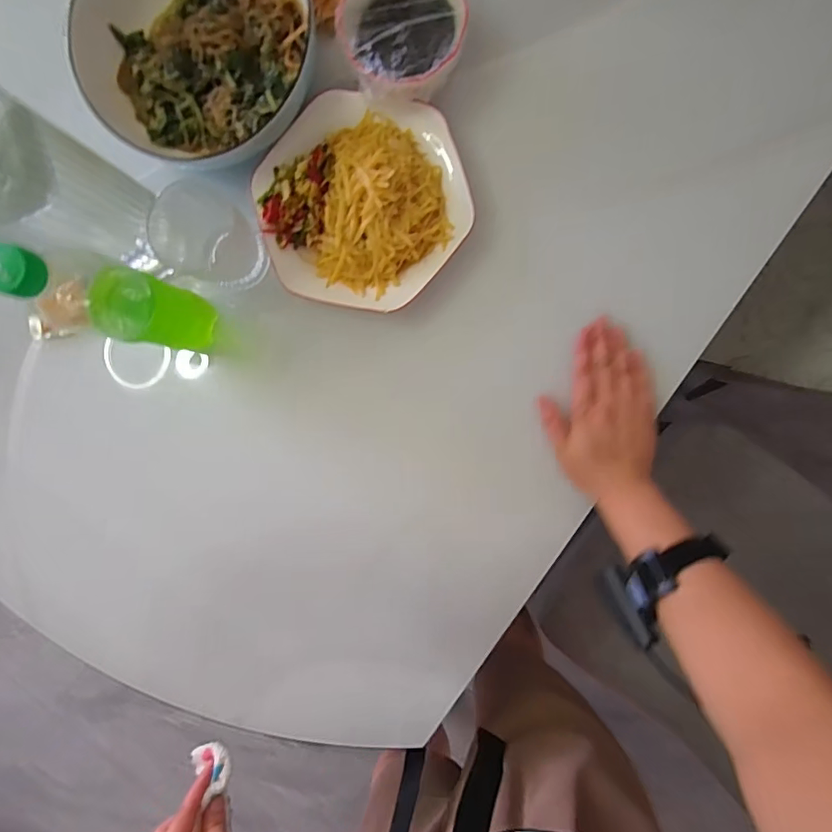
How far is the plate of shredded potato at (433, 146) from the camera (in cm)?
47.1
